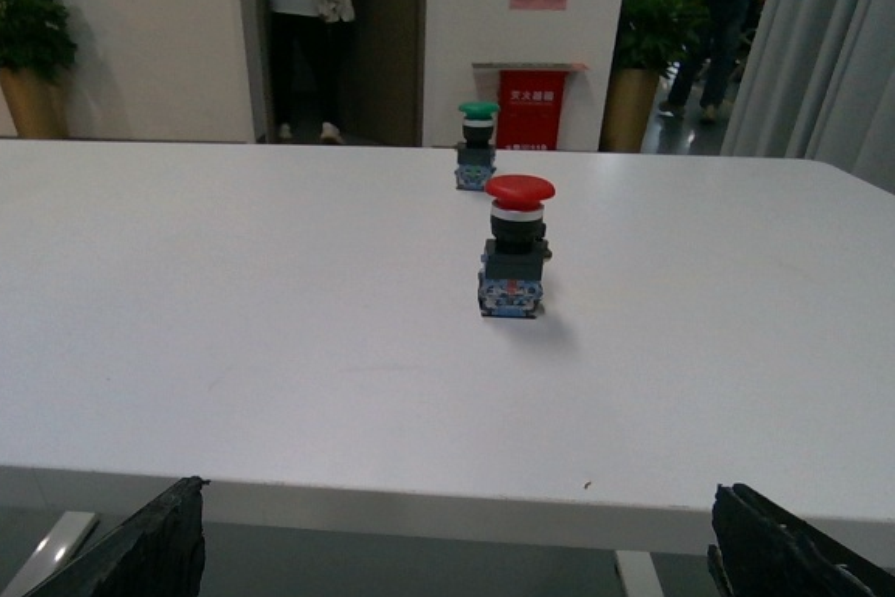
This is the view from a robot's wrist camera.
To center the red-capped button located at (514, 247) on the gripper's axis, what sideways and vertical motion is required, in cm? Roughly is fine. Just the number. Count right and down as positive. [5, 4]
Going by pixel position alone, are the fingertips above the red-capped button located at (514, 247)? no
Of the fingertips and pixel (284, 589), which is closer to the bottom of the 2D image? pixel (284, 589)
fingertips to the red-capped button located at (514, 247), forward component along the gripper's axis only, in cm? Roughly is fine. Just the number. 24
